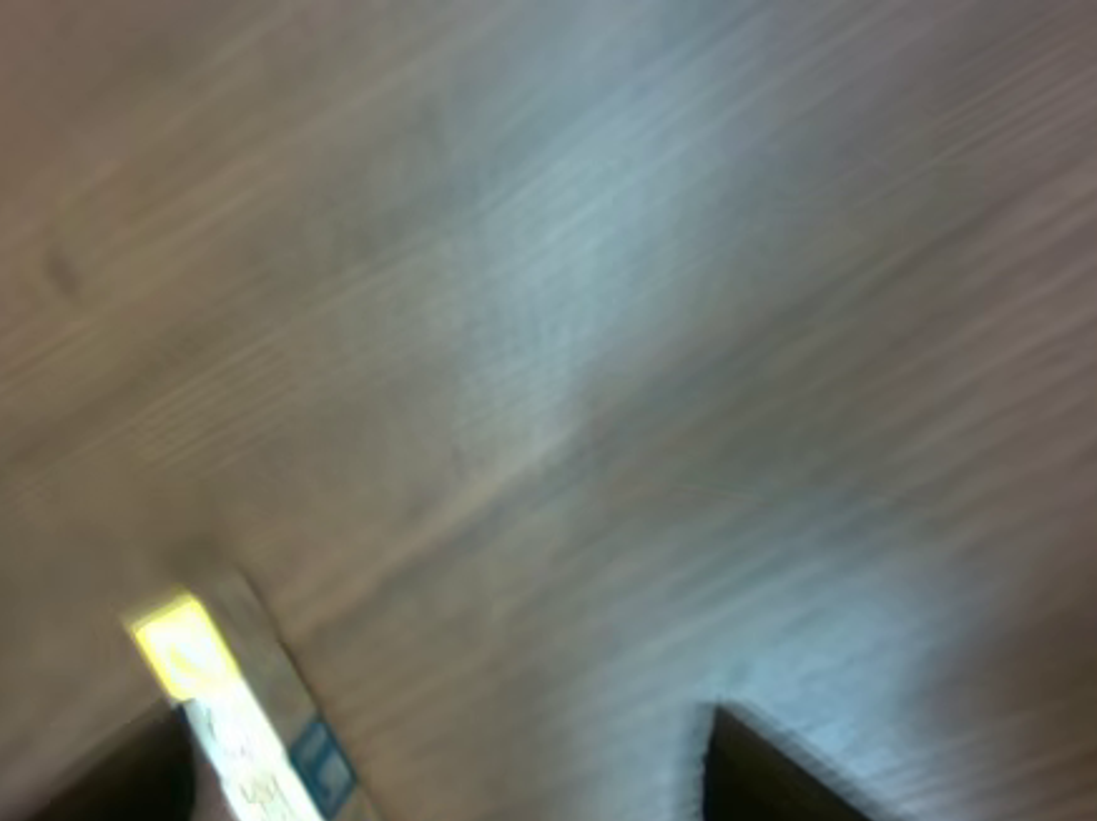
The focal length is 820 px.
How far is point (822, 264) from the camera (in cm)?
22.9
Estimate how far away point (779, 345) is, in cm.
23.5
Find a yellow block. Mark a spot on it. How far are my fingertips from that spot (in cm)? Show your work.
Where the fingertips would meet: at (443, 748), depth ≈ 9.5 cm
Yellow block: at (176, 636), depth ≈ 27.2 cm
Forward = object depth - fingertip depth = 27.2 - 9.5 = 17.7 cm
Right of the fingertips ≈ -9.0 cm
Down from the fingertips ≈ 2.8 cm
Distance = sqrt(forward^2 + right^2 + down^2) = sqrt(17.7^2 + (-9.0)^2 + 2.8^2) = 20.1 cm
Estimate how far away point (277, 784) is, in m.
0.27
